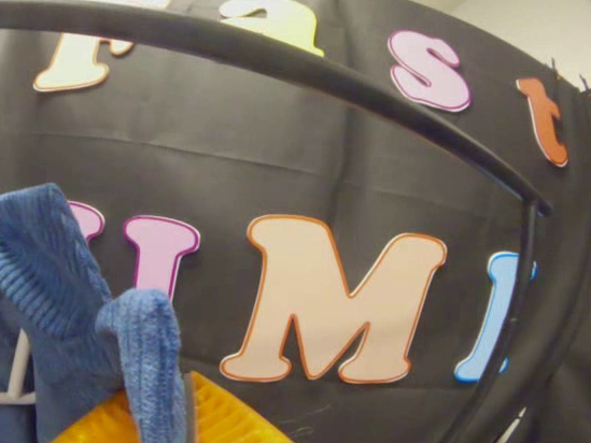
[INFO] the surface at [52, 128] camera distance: 50.7 cm.
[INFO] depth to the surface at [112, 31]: 9.3 cm.
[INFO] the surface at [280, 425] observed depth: 51.0 cm.
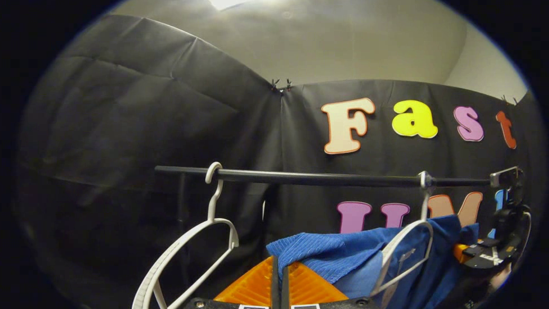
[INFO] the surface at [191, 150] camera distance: 53.0 cm.
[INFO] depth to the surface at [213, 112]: 62.4 cm.
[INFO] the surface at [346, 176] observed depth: 21.6 cm.
